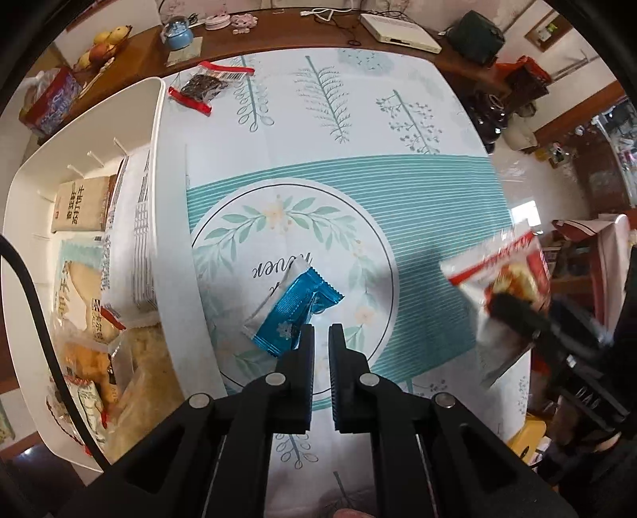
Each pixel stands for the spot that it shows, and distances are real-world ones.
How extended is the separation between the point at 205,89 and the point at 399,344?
0.360 m

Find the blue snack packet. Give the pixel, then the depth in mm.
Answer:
(293, 315), 191 mm

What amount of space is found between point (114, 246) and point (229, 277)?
0.108m

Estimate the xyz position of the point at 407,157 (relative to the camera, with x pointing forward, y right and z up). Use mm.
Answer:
(244, 102, 127)

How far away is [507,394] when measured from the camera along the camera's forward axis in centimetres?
23.9

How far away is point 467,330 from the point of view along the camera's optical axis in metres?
0.236

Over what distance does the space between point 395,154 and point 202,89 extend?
24.1cm

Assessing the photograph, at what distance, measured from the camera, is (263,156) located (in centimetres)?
22.2

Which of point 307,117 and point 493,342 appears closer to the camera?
point 493,342

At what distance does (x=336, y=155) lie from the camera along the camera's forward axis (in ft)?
0.764

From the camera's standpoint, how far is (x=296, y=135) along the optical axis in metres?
0.229

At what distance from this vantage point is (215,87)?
0.219 meters

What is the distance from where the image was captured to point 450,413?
5.6 centimetres

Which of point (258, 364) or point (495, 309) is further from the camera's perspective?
point (258, 364)

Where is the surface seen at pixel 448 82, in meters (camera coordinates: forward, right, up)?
(0.812, 0.655, 0.932)

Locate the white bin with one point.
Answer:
[175,247]

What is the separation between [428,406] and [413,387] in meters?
0.189

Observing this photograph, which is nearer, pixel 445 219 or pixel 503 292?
pixel 503 292

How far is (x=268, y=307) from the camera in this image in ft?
0.691
